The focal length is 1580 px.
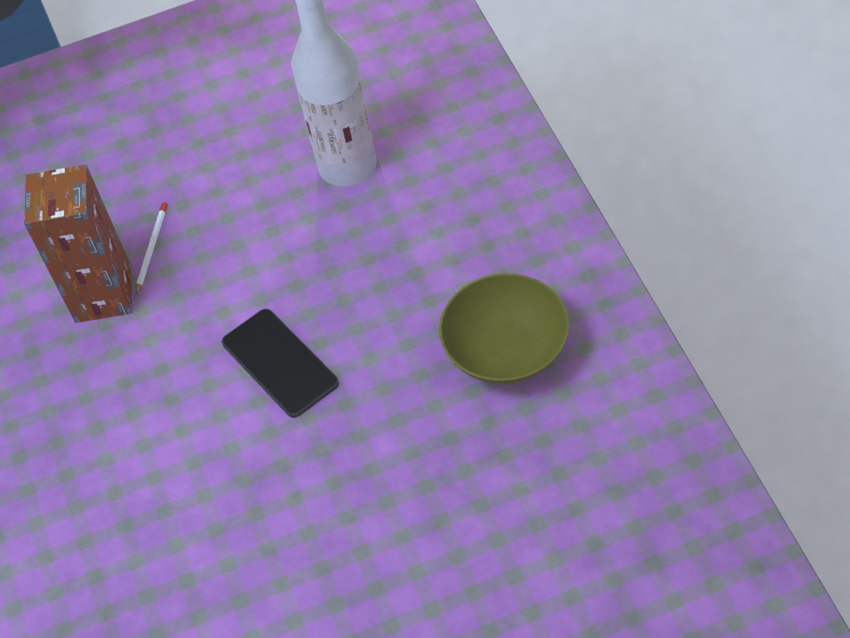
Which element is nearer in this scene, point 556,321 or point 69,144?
point 556,321

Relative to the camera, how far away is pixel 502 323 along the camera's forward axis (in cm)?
182.9

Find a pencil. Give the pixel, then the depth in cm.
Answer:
(151,246), 195.1 cm

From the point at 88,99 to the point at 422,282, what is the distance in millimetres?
568

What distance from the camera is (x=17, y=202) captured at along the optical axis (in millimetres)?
2029

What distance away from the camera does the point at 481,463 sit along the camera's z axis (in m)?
1.731

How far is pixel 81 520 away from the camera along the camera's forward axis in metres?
1.747

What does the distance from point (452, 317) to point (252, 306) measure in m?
0.252

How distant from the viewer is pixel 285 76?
6.900ft

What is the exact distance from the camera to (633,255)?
9.717ft

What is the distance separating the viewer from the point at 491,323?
1.831 m

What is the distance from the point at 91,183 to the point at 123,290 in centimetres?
14.4

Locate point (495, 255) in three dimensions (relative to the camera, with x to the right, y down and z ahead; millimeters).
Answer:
(84, -76, 1893)

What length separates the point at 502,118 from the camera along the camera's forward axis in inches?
79.41

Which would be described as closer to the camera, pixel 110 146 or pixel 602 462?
pixel 602 462

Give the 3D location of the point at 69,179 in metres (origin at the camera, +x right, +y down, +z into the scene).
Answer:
(-0.401, -0.157, 1.776)

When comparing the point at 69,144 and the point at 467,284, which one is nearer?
the point at 467,284

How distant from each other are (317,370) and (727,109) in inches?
62.39

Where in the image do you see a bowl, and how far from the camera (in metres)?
(504, 328), 1.825 metres
